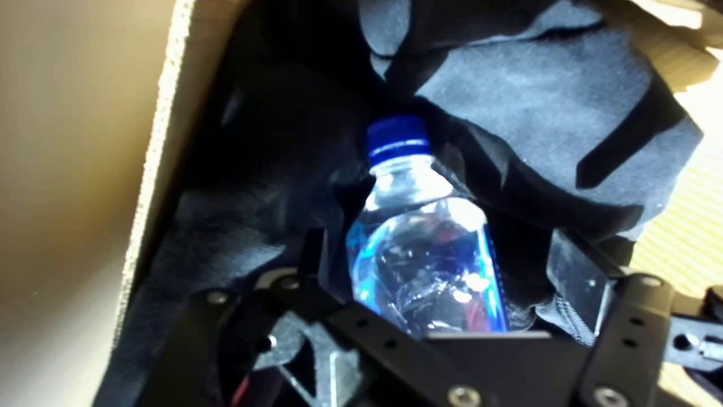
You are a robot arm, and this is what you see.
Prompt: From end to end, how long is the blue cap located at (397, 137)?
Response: Around 2.7 cm long.

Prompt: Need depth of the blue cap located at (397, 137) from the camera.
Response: 17.1 cm, roughly.

